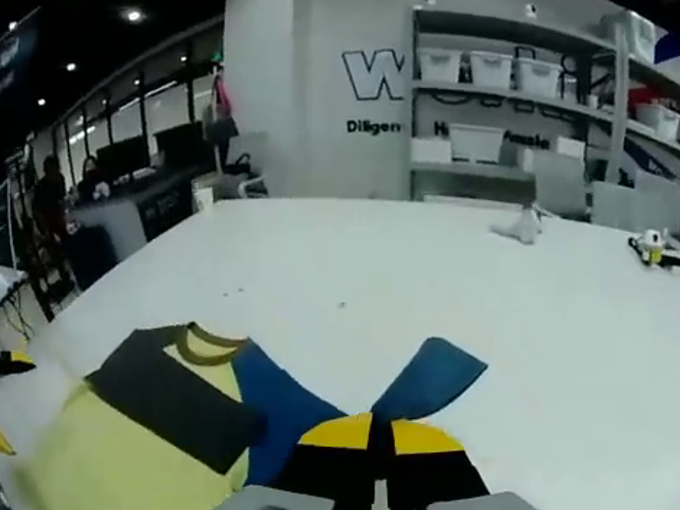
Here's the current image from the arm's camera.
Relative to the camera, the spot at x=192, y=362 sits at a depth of 0.39 meters.
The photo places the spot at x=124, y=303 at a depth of 0.54 meters.
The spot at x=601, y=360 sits 0.31 meters from the camera.
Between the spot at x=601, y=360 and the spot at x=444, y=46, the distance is 2.53 meters.
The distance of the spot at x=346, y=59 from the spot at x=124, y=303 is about 2.49 meters.
